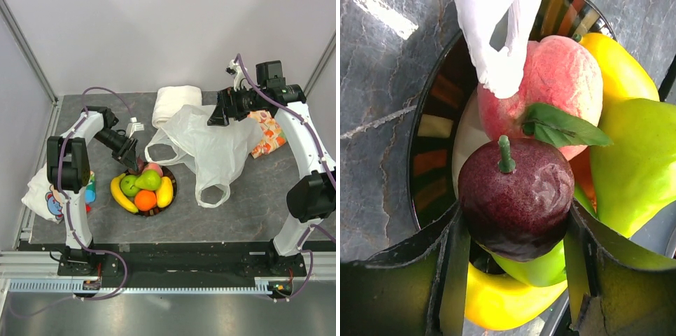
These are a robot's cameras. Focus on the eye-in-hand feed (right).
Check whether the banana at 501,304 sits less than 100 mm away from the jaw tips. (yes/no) yes
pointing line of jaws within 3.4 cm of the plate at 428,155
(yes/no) no
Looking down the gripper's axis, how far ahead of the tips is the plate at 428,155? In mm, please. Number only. 18
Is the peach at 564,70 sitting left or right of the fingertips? right
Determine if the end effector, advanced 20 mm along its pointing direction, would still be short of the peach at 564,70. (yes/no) yes
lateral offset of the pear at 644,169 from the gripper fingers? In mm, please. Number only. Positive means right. 65
